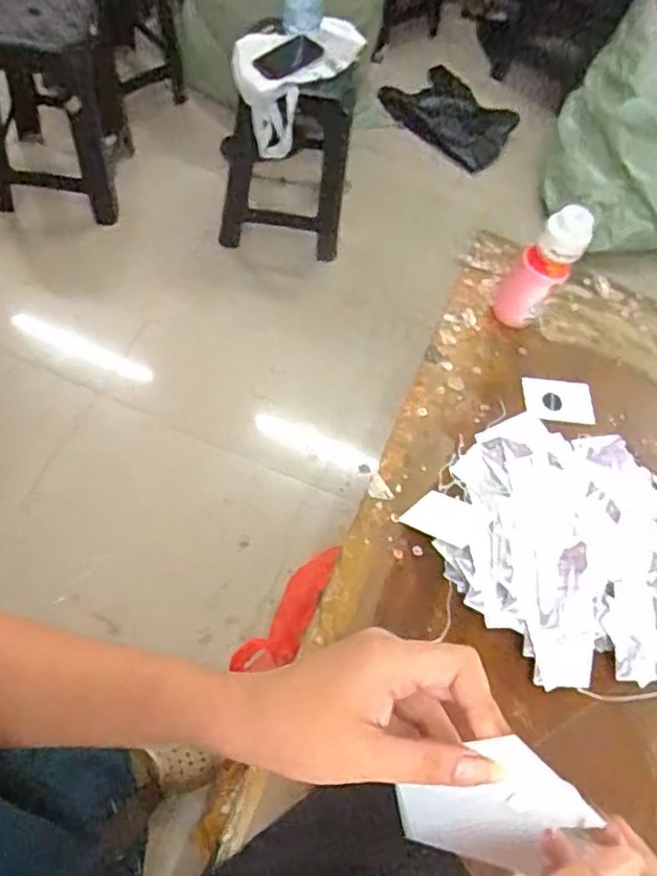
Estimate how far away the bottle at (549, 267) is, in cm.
82.6
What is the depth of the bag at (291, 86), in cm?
154.5
